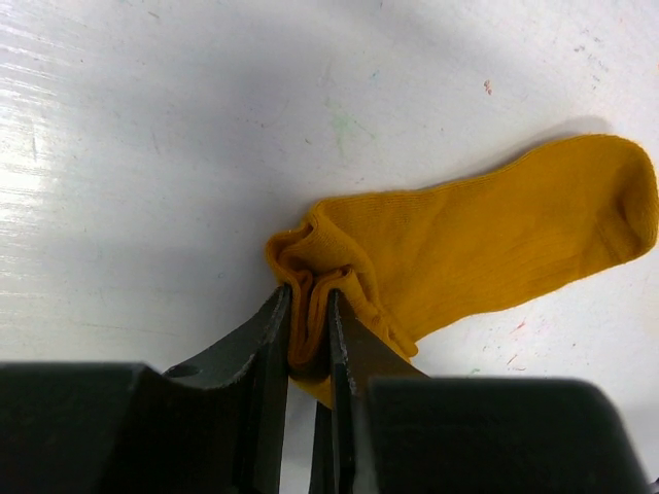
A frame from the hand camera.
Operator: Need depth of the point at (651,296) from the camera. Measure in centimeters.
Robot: 29.9 cm
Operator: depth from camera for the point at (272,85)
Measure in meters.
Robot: 0.123 m
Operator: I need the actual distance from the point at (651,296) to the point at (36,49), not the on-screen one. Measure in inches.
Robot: 15.1 in
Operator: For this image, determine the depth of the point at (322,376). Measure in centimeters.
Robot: 15.2 cm
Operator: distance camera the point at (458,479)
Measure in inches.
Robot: 1.1 in
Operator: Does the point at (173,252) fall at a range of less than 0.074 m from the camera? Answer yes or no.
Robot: No
